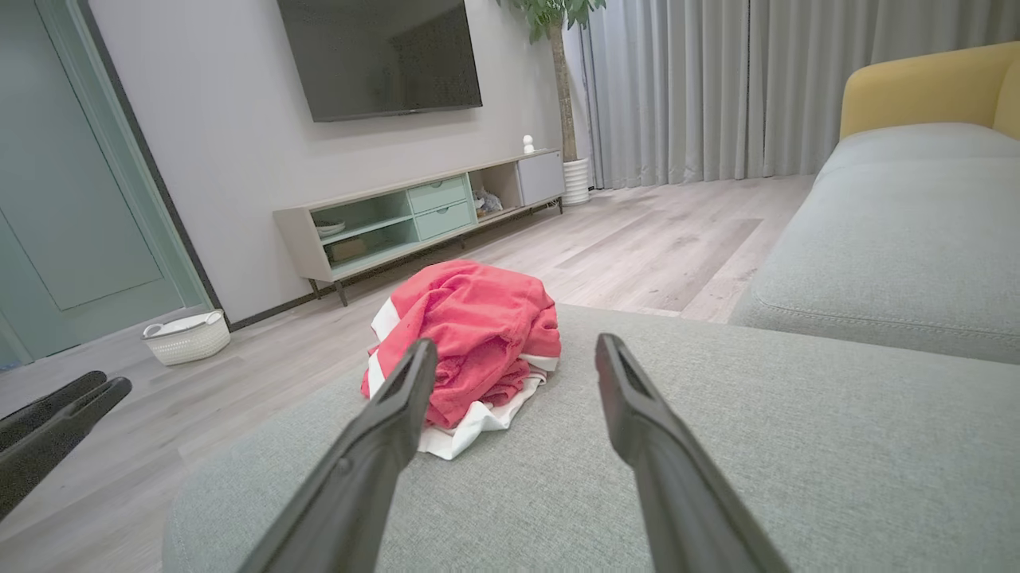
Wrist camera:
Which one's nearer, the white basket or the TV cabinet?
The white basket.
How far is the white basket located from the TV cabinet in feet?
3.9 feet.
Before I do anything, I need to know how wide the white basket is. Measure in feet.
0.7 feet.
